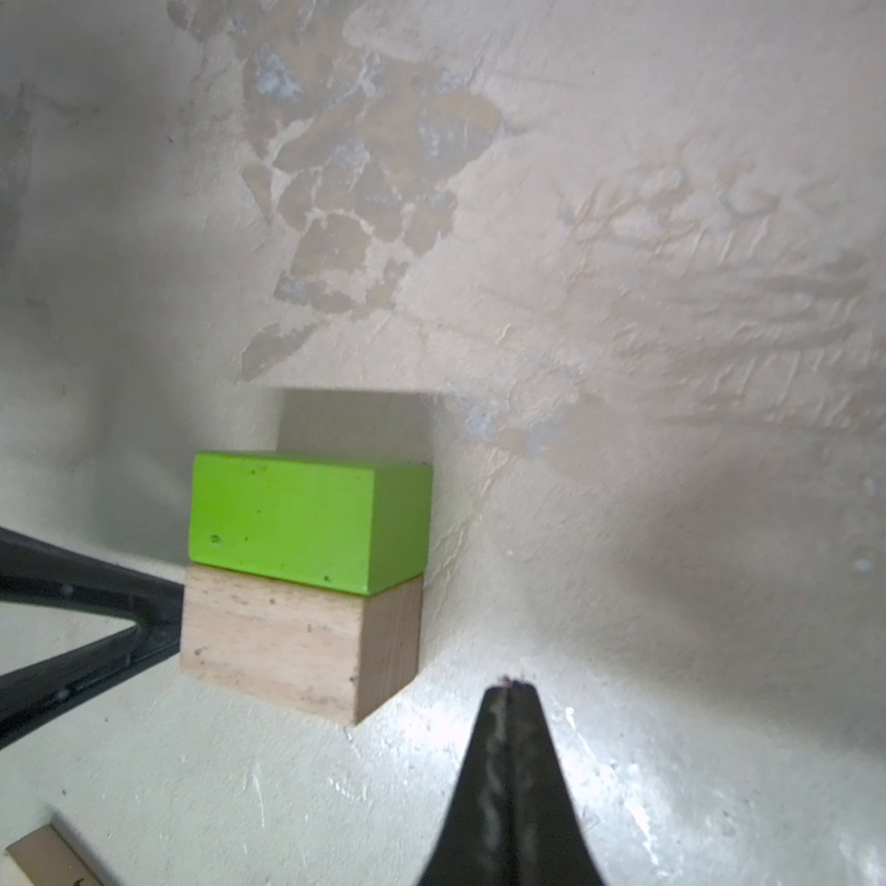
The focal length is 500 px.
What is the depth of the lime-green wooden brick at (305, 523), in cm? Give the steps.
Physical size ≈ 6.6 cm
Endpoints: (191, 515), (428, 532)
Apparent size = √((428 - 191)² + (532 - 515)²) = 238 px
Depth = focal length × physical size / apparent size = 500 × 6.6 / 238 = 13.9 cm
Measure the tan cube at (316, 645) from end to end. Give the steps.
Physical size ≈ 6.5 cm
Endpoints: (182, 638), (417, 652)
Apparent size = √((417 - 182)² + (652 - 638)²) = 235 px
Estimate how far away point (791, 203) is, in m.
0.118
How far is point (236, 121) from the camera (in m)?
0.180
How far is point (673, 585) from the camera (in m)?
0.124
